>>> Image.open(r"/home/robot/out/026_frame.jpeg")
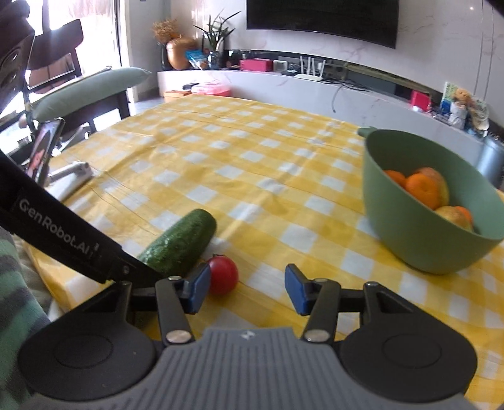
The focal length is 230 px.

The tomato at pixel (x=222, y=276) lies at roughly 16.1 cm from the camera.
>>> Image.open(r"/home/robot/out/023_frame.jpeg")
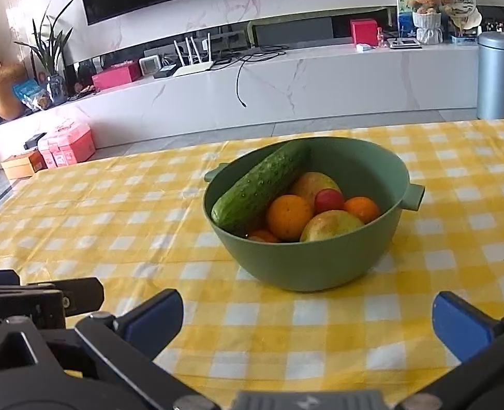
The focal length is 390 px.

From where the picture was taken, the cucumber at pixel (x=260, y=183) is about 36.4 cm away.
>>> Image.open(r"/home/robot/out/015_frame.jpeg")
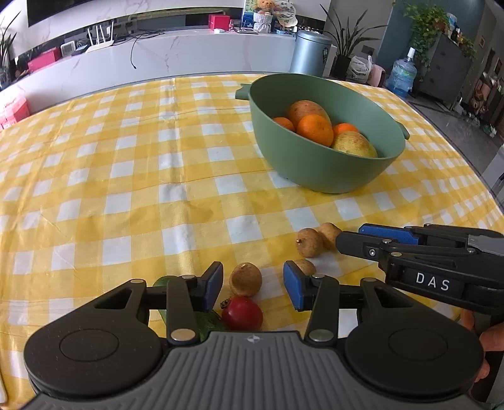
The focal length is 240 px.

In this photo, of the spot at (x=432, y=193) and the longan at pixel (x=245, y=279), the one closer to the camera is the longan at pixel (x=245, y=279).
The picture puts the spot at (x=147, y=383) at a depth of 3.9 cm.
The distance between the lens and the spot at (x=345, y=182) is 22.5 cm.
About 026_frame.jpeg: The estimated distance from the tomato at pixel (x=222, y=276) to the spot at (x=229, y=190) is 13.3 cm.
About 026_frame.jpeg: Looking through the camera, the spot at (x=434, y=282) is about 17.1 cm away.
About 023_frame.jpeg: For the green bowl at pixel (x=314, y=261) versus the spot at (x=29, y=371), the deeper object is the green bowl at pixel (x=314, y=261).
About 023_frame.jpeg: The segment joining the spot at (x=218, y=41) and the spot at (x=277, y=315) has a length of 186.2 cm.
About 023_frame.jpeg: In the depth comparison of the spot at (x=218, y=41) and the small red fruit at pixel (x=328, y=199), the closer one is the small red fruit at pixel (x=328, y=199).
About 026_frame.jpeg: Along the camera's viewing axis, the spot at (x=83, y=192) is 27.3 cm out.
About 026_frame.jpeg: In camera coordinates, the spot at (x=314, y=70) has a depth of 155.2 cm.
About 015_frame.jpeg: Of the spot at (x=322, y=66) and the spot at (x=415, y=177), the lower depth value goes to the spot at (x=415, y=177).
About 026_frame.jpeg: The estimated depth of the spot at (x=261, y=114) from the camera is 48.7 cm.
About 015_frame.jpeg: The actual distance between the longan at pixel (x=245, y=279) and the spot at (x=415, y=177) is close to 32.8 cm.
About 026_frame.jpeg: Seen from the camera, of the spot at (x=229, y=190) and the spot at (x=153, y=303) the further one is the spot at (x=229, y=190).
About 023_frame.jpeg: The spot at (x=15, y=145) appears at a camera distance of 219.2 cm.
